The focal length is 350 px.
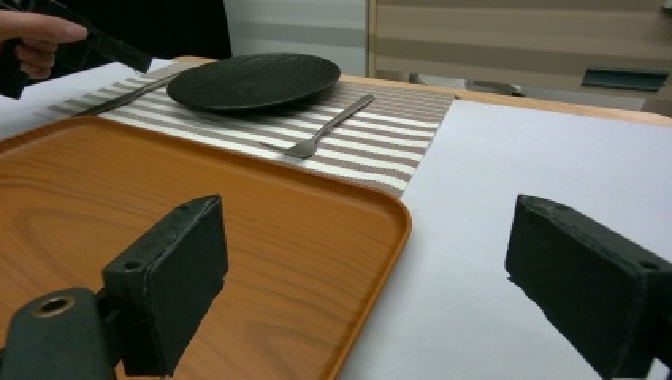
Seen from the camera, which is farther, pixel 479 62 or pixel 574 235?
pixel 479 62

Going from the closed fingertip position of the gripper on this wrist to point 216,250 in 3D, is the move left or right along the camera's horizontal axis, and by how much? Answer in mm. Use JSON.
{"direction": "left", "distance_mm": 39}

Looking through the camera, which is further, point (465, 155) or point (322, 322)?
point (465, 155)

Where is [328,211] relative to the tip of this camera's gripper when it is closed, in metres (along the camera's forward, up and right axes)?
(0.121, -0.008, -0.013)

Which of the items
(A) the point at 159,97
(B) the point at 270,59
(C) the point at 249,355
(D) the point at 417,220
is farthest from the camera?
(B) the point at 270,59

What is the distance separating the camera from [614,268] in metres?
0.066

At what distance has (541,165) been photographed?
0.907ft

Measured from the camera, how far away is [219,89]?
1.403ft

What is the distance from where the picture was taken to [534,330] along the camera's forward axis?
6.32 inches

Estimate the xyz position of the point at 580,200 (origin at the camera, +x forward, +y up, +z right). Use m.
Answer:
(0.238, -0.008, 0.171)

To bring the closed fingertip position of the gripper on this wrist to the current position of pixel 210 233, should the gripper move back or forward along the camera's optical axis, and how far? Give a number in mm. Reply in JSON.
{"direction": "back", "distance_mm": 28}

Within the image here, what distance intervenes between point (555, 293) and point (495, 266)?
0.391 ft

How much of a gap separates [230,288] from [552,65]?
1.416 metres

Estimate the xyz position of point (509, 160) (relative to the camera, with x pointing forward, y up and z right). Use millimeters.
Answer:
(284, 24, 144)

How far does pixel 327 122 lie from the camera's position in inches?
14.10

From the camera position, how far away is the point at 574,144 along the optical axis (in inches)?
11.94

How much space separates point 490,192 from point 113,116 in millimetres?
405

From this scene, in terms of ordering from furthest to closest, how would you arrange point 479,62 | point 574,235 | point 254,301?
point 479,62
point 254,301
point 574,235

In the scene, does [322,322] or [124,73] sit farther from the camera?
[124,73]

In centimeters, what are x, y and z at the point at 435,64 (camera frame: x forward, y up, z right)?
(139.9, 51.1, 40.6)

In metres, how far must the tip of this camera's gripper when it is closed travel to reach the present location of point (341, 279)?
0.085

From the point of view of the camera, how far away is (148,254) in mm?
65

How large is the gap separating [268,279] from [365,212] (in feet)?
0.258

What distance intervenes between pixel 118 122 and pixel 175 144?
84 millimetres

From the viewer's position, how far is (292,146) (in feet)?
1.034

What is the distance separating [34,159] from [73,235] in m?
0.146

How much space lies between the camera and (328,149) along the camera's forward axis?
0.309 m
